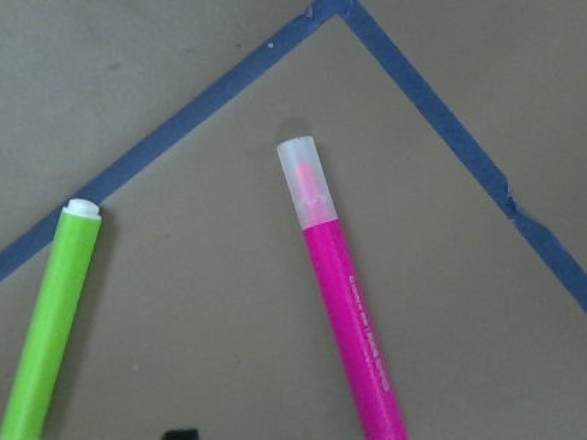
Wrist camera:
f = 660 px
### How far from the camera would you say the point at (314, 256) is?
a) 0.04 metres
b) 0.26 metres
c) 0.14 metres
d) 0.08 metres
b

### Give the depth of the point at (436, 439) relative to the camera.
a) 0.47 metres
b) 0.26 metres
b

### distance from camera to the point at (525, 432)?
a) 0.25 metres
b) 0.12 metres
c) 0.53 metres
a

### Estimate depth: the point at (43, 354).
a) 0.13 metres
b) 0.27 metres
b

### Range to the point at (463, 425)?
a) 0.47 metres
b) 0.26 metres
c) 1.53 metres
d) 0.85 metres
b

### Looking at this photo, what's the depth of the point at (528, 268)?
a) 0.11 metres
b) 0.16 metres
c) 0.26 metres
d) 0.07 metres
c

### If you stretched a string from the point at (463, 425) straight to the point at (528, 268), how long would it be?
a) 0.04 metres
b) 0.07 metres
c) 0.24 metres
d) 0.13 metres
b

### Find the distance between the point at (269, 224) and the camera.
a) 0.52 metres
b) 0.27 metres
b

